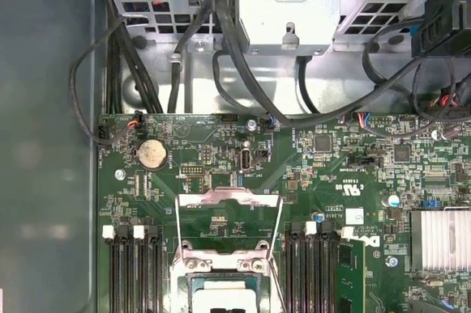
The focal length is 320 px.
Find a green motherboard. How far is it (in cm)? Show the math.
Position in the image: (354, 190)
Edges: (97, 242), (420, 253)
Size in the image = √((420 − 97)² + (253 − 242)²) = 323 px
Real size ≈ 22.8 cm
Depth = focal length × real size / size in the image = 320 × 22.8 / 323 = 22.6 cm
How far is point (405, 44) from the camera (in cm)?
24.8
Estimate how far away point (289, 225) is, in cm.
22.9
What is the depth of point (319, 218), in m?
0.23
